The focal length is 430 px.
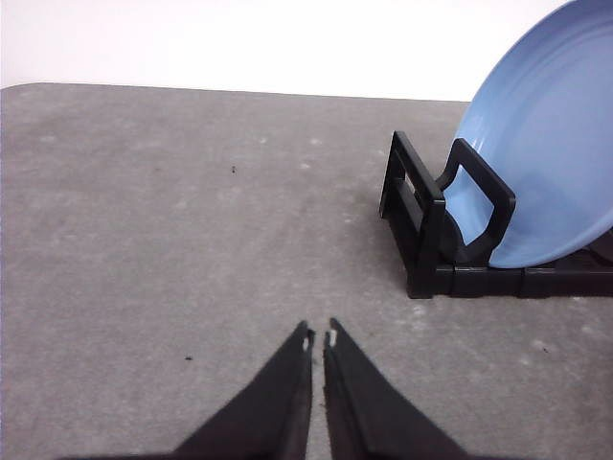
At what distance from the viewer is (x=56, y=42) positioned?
0.648 meters

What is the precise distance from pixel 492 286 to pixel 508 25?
517mm

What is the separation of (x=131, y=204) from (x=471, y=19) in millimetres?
557

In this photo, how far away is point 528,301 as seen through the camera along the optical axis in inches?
12.49

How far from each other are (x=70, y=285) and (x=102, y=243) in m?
0.049

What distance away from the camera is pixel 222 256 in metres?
0.337

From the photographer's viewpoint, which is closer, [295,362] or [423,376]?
[295,362]

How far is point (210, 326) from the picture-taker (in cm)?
27.5

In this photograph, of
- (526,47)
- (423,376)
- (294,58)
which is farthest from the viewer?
(294,58)

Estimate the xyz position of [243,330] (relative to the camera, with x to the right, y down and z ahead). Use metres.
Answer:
(-0.048, 0.064, 0.275)

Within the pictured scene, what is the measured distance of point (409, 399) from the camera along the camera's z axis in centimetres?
24.1

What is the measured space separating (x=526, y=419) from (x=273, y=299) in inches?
6.54

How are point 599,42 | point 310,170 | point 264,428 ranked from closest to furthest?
point 264,428 < point 599,42 < point 310,170

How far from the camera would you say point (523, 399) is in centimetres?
24.7

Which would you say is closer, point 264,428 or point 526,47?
point 264,428

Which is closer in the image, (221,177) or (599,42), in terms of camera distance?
(599,42)

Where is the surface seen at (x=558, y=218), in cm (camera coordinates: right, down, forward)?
(16.5, -0.7, 30.1)

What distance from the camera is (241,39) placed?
657mm

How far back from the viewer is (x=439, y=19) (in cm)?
65.2

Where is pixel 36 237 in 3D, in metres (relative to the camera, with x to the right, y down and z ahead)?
(-0.220, 0.006, 0.342)

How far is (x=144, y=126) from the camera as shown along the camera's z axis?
0.550 meters

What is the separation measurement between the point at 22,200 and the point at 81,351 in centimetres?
20.5

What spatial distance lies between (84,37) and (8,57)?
126 millimetres
